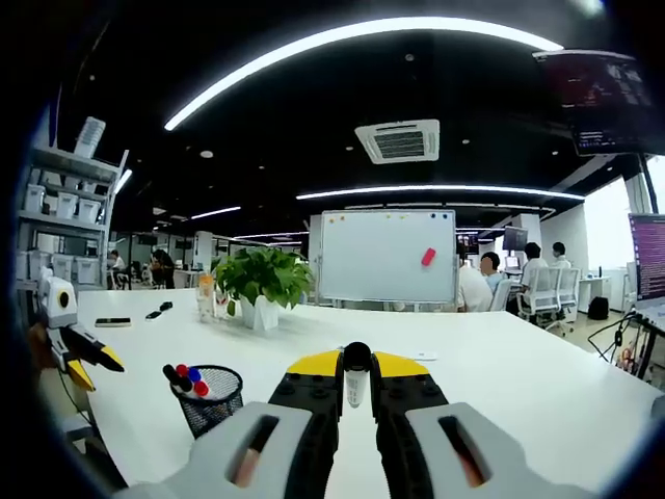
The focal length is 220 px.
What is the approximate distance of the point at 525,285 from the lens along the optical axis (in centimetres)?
211.6

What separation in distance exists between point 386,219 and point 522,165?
314.1 centimetres

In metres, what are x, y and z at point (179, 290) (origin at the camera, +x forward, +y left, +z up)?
(1.421, 1.428, -0.305)

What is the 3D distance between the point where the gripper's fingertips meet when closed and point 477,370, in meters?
0.426

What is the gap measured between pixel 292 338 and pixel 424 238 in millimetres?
1015

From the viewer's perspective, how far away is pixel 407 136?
223.0cm

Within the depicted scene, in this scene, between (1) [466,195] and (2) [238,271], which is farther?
(1) [466,195]

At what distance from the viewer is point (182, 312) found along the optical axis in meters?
0.778

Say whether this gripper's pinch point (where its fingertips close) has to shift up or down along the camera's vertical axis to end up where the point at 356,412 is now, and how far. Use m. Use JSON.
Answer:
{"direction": "down", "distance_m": 0.193}

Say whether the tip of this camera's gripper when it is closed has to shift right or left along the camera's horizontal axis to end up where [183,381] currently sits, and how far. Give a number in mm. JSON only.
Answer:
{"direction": "left", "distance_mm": 164}

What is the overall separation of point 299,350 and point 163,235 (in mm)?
6610

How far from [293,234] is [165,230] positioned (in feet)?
13.227

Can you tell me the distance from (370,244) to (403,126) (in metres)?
1.531

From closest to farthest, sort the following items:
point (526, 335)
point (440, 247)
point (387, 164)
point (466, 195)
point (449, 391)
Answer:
1. point (449, 391)
2. point (526, 335)
3. point (440, 247)
4. point (387, 164)
5. point (466, 195)

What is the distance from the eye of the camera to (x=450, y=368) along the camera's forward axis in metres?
0.414

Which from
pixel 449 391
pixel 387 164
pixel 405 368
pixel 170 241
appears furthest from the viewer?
pixel 170 241

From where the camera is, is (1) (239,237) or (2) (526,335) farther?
(1) (239,237)

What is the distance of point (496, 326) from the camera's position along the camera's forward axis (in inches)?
27.25

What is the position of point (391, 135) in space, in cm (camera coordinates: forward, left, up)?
(224.6, -49.0, 137.4)

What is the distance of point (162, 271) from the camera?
153.98 inches

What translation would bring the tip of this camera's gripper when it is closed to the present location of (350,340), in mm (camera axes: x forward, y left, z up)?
(534, 6, -219)

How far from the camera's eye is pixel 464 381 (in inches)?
13.63

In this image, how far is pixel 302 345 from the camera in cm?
59.8

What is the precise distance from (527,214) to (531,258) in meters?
3.703

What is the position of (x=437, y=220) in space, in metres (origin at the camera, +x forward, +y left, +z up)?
(1.316, -0.570, 0.214)

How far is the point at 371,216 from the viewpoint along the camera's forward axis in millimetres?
1432

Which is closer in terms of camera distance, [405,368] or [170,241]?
[405,368]
